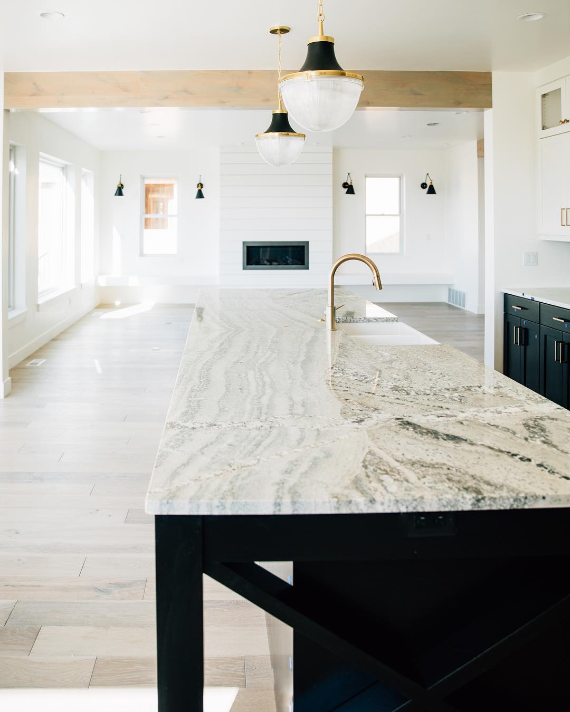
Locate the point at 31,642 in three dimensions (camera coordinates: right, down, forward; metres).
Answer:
(-0.79, 0.89, 2.17)

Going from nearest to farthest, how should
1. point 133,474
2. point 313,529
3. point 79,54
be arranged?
point 313,529, point 133,474, point 79,54

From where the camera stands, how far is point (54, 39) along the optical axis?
14.7 feet

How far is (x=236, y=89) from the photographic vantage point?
517cm

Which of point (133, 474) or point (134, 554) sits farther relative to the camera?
point (133, 474)

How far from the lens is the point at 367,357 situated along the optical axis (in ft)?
7.66

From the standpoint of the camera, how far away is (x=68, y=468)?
384 cm

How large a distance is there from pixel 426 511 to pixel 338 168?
36.4ft

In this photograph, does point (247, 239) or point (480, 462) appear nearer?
point (480, 462)

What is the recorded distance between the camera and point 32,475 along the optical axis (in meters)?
3.71

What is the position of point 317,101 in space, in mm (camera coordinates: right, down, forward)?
(108, -844, 2324)

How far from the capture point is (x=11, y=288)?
731 centimetres

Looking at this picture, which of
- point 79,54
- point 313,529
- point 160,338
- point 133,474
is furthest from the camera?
point 160,338

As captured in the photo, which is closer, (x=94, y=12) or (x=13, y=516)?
(x=13, y=516)

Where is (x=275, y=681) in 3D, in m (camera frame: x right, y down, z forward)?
(-0.02, 0.86, 1.85)

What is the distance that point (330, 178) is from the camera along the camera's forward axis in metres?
11.2

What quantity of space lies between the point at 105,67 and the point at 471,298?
282 inches

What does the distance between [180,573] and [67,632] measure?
4.39ft

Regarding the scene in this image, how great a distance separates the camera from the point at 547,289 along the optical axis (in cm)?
513

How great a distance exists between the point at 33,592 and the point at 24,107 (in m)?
4.00

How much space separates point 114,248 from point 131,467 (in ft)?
28.3

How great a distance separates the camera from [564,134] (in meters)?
4.74

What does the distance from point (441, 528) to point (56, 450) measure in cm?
345
